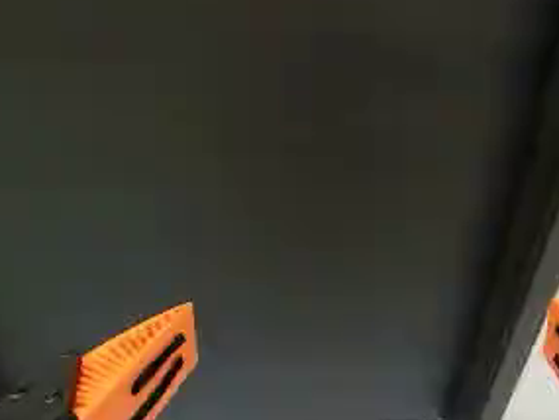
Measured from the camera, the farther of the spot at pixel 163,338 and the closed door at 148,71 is the closed door at 148,71.
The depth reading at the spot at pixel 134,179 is sixty centimetres.
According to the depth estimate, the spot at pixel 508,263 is fifty-seven centimetres from the camera.
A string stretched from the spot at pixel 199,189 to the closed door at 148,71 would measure fifteen centimetres.
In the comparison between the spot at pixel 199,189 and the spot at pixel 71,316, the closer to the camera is the spot at pixel 199,189.
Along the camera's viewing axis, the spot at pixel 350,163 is fifty-four centimetres out.
